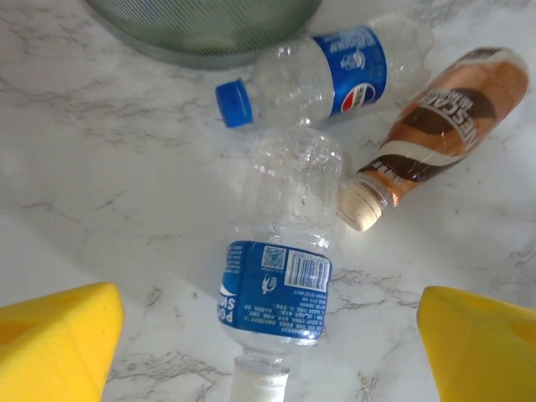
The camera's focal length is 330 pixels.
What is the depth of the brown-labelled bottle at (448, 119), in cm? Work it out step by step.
Actual span ≈ 16.7 cm
Endpoints: (345, 222), (515, 53)
Span in the image = √((515 − 345)² + (222 − 53)²) = 240 px
Depth = focal length × actual span ÷ span in the image = 330 × 16.7 ÷ 240 = 23.0 cm
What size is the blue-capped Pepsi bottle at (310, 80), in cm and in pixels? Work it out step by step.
Actual span ≈ 16.3 cm
Endpoints: (218, 106), (431, 47)
Span in the image = √((431 − 218)² + (106 − 47)²) = 221 px
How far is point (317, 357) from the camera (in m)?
0.225
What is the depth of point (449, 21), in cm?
31.0
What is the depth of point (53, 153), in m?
0.226
